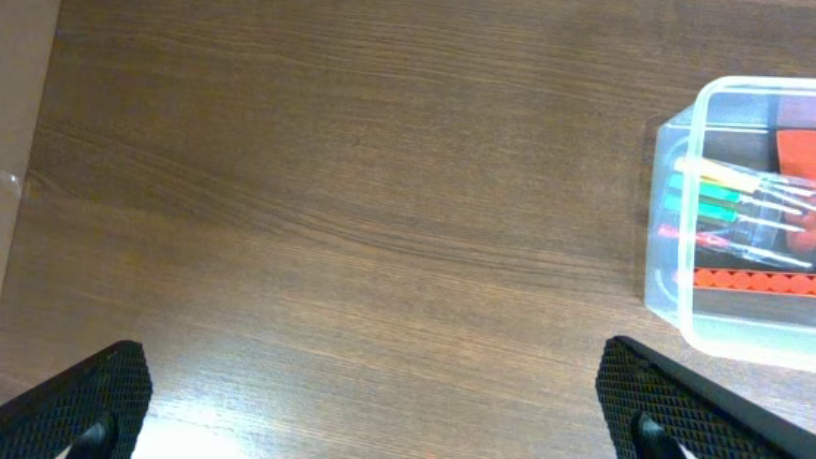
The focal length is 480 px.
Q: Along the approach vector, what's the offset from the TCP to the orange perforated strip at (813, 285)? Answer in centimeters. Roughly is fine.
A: 23 centimeters
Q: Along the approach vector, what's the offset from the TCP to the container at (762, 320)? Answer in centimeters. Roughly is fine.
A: 23 centimeters
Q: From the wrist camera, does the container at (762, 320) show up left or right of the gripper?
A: right
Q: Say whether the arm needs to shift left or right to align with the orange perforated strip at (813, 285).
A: right
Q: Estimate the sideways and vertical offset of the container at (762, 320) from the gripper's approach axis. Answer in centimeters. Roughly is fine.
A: right: 32 centimeters and down: 19 centimeters
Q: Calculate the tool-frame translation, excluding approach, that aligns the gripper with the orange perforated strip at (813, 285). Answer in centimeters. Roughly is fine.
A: right: 35 centimeters and down: 16 centimeters
